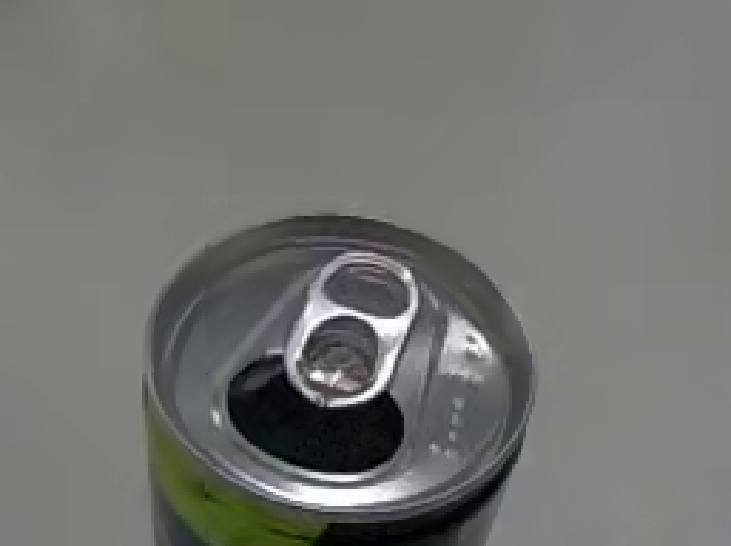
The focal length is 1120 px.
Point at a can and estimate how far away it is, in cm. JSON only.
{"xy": [337, 516], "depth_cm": 13.5}
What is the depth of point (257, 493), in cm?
13.6
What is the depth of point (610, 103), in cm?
36.3
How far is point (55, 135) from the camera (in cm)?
33.1
